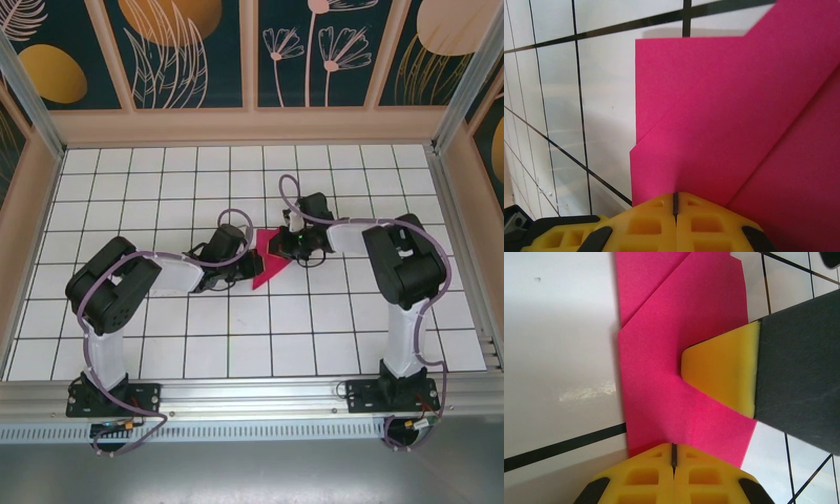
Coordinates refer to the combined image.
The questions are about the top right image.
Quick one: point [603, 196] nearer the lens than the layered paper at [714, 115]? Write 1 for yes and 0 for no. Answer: 0
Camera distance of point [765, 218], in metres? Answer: The depth of point [765, 218] is 0.068 m.
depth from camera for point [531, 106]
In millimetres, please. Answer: The camera is separated from point [531, 106] by 264 mm.
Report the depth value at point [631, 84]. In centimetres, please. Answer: The camera is separated from point [631, 84] by 10.6 cm.
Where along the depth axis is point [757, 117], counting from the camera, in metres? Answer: Relative to the camera, point [757, 117] sits at a depth of 0.064 m.
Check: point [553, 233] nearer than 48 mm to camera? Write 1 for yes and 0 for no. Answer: 0
